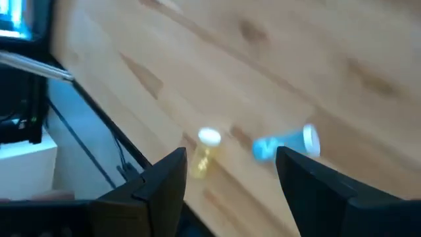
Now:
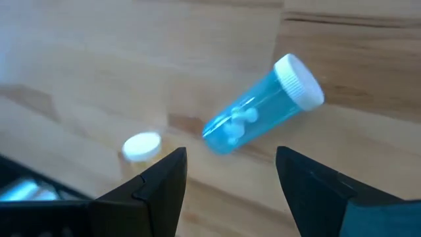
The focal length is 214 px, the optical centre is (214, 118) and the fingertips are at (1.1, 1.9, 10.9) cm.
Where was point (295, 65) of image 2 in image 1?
[312, 133]
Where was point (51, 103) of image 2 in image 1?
[161, 86]
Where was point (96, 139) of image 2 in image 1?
[176, 120]
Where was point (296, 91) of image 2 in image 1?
[308, 146]
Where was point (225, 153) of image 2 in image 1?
[258, 164]
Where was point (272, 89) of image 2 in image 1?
[298, 139]
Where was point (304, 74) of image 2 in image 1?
[314, 139]
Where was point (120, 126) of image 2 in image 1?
[198, 119]
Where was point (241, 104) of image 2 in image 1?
[278, 138]
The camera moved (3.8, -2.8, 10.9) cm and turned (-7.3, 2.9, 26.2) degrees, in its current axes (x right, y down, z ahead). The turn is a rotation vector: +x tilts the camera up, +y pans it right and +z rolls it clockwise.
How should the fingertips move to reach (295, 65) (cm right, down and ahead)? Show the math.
Same point in image 1: (312, 133)
Lens distortion: small
With the camera's turn undone = (312, 133) rotated by (7.3, -2.9, -26.2) degrees = (291, 65)
Disparity in x = 291 - 295 = -4 px, too small to triangulate
Estimated depth: about 9.6 cm
Right of the camera = (x - centre x) * depth / focal length = (295 - 214) * 9.6 / 214 = 3.6 cm
Down from the camera = (y - centre y) * depth / focal length = (65 - 118) * 9.6 / 214 = -2.4 cm
Offset = (right, down, depth) - fingertips = (3.6, -2.4, 9.6) - (1.1, 1.9, 10.9) = (2.5, -4.3, -1.3) cm
Would the fingertips close on that exact spot? no
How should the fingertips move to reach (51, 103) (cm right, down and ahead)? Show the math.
Same point in image 1: (161, 86)
Lens distortion: small
With the camera's turn undone = (161, 86) rotated by (7.3, -2.9, -26.2) degrees = (133, 88)
Disparity in x = 133 - 51 = 82 px
Pixels from centre = 133 - 214 = -81 px
Depth = (focal length * move right - pixels from centre * move ahead) / disparity = (214 * 3.8 - (-81) * 10.9) / 82 = (813.2 - (-882.9)) / 82 = 1696.1 / 82 = 20.7 cm
Right of the camera: about -16.0 cm
Down from the camera: about -1.5 cm
Offset = (right, down, depth) - fingertips = (-16.0, -1.5, 20.7) - (1.1, 1.9, 10.9) = (-17.1, -3.4, 9.8) cm
Would the fingertips close on that exact spot? no
